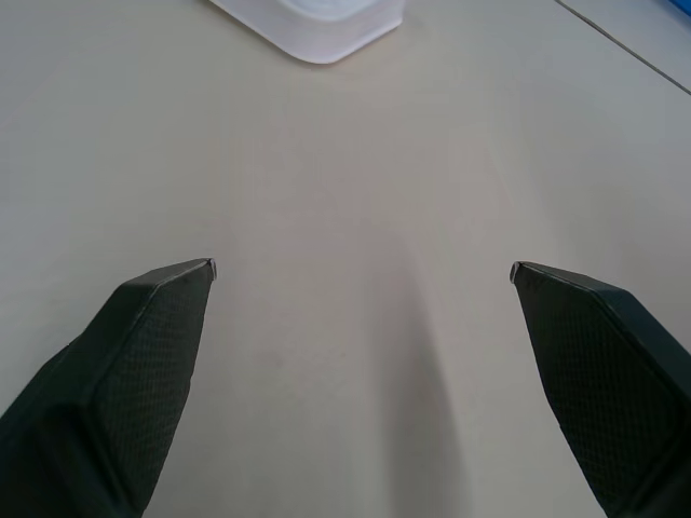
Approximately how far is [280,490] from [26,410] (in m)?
0.06

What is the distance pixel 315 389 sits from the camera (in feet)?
0.39

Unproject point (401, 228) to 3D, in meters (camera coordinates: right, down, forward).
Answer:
(0.022, -0.011, 0.155)

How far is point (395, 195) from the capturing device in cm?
16.3

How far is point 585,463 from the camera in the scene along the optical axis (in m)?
0.07

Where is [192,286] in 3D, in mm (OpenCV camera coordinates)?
(-30, 6, 86)

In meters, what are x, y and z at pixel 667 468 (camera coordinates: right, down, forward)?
(0.044, 0.028, 0.056)

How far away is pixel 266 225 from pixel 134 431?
87mm

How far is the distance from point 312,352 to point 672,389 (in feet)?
0.28

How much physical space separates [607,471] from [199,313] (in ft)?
0.26

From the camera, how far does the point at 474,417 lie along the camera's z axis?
0.405 ft

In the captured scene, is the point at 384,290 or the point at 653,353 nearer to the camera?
the point at 653,353

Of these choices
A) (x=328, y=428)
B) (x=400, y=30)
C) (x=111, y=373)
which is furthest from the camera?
(x=400, y=30)

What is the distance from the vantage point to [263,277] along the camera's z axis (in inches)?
5.19

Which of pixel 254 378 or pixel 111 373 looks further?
pixel 254 378

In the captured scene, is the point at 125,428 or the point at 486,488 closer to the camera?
the point at 125,428

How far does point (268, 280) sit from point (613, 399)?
0.308ft

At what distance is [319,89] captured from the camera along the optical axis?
0.617 ft

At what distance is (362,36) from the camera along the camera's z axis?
200 mm

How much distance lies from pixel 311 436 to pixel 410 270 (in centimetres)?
6.4

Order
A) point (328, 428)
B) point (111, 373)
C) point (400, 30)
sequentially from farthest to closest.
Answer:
point (400, 30), point (328, 428), point (111, 373)

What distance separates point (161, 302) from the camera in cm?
7.1

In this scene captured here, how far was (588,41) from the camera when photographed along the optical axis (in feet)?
0.92
